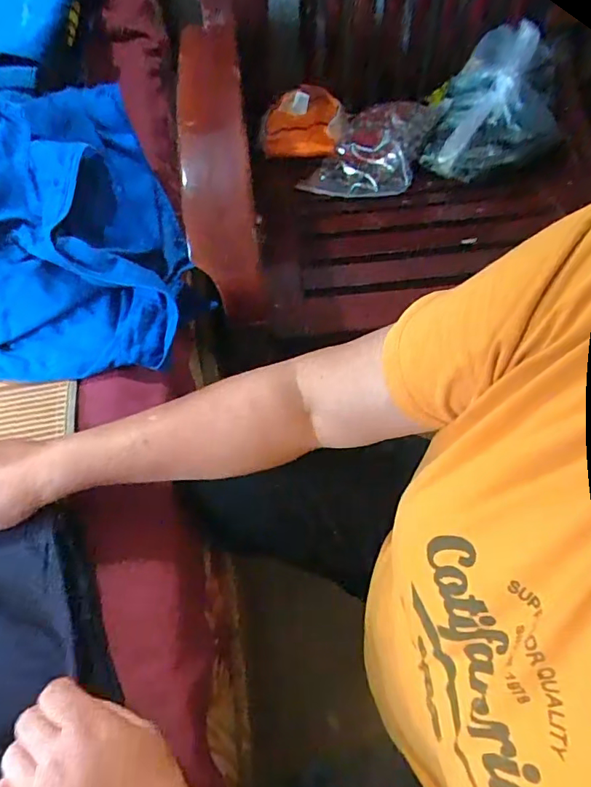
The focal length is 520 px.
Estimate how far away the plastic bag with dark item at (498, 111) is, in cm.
78.0
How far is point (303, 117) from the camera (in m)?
0.829
